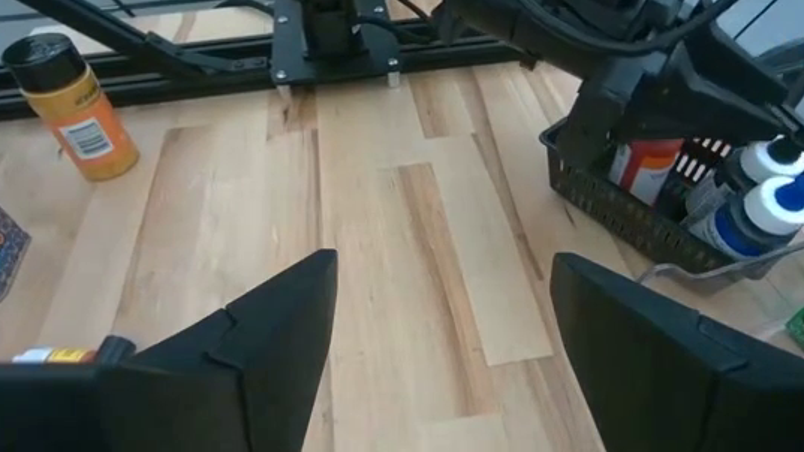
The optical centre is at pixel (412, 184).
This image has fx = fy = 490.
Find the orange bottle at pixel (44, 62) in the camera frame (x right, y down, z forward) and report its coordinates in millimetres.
[-250, -85, 331]

